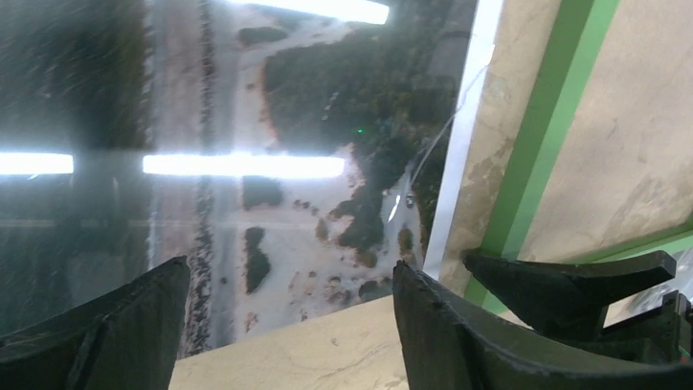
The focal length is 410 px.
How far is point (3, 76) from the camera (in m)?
0.145
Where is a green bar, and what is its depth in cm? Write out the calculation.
Pixel: (550, 124)
Edge pixels: (529, 98), (573, 115)
Apparent span = √((573 - 529)² + (115 - 98)²) = 47 px
True span ≈ 2.8 cm
Distance from the camera = focal length × true span / apparent span = 410 × 2.8 / 47 = 24.4 cm
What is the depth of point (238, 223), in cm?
21.7
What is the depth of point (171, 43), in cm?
16.2
